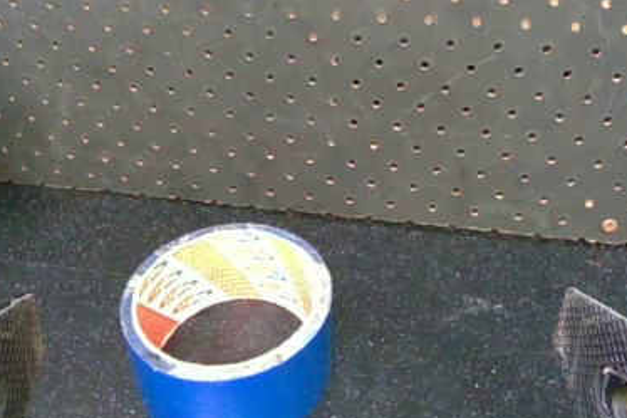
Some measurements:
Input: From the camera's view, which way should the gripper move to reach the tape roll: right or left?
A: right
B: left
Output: B
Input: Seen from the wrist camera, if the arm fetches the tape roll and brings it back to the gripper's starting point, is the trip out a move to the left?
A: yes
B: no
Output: A
